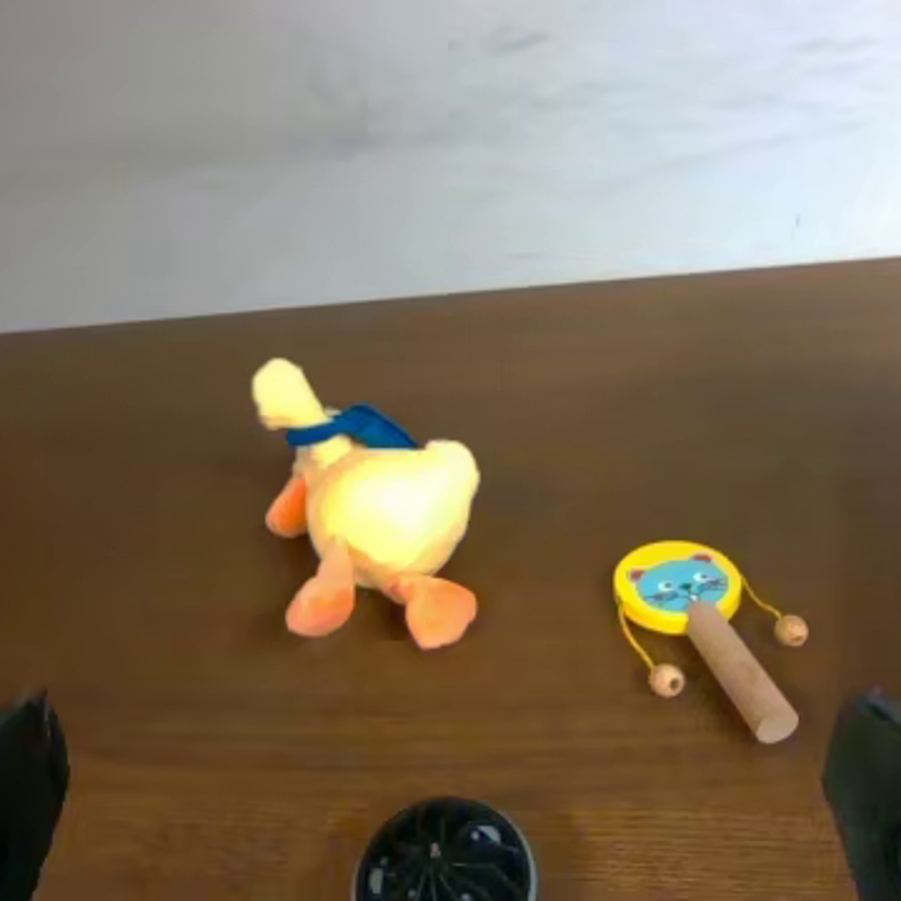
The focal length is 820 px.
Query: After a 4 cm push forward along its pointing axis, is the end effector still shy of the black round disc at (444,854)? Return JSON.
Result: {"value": true}
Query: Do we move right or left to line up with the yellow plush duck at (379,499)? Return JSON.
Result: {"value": "left"}
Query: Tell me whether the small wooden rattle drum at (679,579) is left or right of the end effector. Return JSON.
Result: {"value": "right"}
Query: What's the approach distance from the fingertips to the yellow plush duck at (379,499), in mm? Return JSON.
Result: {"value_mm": 222}
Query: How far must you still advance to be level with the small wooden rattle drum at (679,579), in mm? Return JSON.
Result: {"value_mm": 202}
